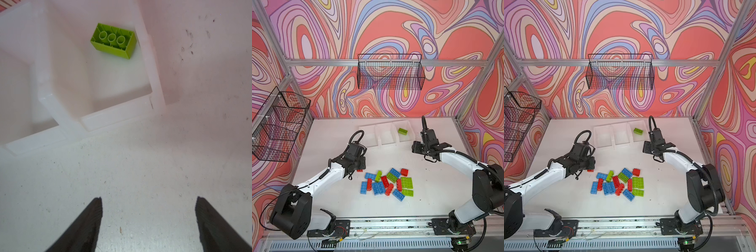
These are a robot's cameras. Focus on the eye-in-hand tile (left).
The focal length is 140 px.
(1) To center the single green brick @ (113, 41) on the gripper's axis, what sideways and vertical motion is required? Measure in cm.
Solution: left 4.7; up 9.7
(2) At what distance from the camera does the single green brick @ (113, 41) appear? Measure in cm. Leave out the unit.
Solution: 21.0
